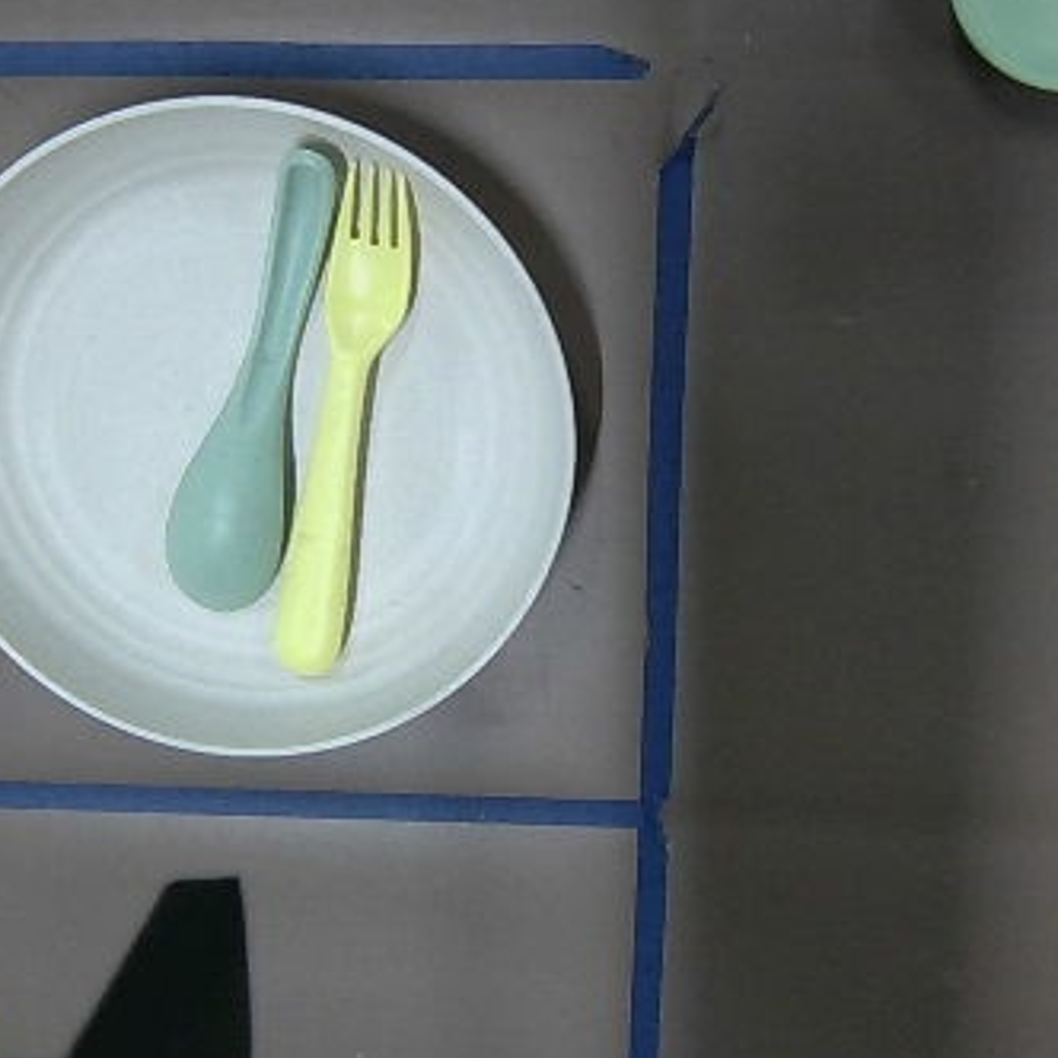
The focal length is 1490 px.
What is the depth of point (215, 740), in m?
0.49
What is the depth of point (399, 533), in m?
0.48
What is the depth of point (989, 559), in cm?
46.9
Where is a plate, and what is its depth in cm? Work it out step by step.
Location: (84, 307)
Edges: (237, 100), (237, 753)
Size in the image = 753 - 100 = 653 px
Actual size: about 21.0 cm
Depth = focal length * actual size / size in the image = 1490 * 21.0 / 653 = 47.9 cm
